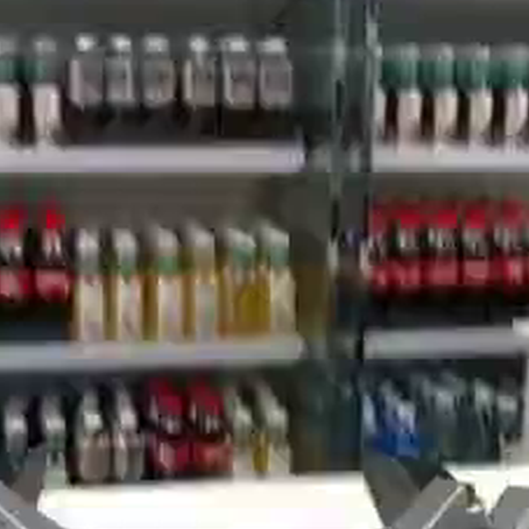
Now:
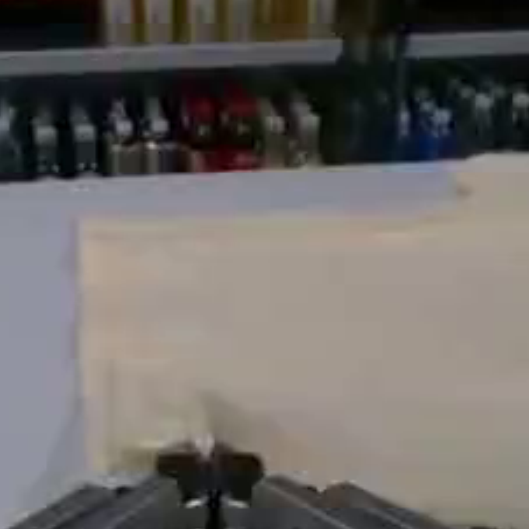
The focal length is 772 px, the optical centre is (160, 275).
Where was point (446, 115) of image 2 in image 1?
[411, 409]
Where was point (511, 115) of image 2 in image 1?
[474, 410]
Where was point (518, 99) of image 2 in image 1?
[479, 394]
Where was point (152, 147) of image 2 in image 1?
[120, 443]
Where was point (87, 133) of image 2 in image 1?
[56, 427]
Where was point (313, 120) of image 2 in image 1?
[280, 415]
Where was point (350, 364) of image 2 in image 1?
out of view
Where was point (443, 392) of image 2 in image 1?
out of view
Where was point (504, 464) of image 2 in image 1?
out of view
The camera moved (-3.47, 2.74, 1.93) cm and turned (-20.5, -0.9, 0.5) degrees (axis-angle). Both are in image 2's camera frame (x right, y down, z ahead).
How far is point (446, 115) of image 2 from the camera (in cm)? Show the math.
Same point in image 1: (411, 409)
Lens distortion: small
With the camera's turn undone = (411, 409) rotated by (20.5, 0.9, -0.5) degrees = (425, 127)
Parallax in x = 425 − 446 = -21 px
Pixels from centre = 425 − 160 = 265 px
Depth = (focal length × move right − pixels from centre × move ahead) ÷ parallax = (772 × (-3.47) − 265 × 1.93) ÷ (-21) = (-2678.84 − 511.45) ÷ (-21) = -3190.29 ÷ (-21) = 151.9 cm
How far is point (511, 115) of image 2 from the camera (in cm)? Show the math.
Same point in image 1: (474, 410)
Lens distortion: small
With the camera's turn undone = (474, 410) rotated by (20.5, 0.9, -0.5) degrees = (489, 128)
Parallax in x = 489 − 511 = -22 px
Pixels from centre = 489 − 160 = 329 px
Depth = (focal length × move right − pixels from centre × move ahead) ÷ parallax = (772 × (-3.47) − 329 × 1.93) ÷ (-22) = (-2678.84 − 634.97) ÷ (-22) = -3313.81 ÷ (-22) = 150.6 cm
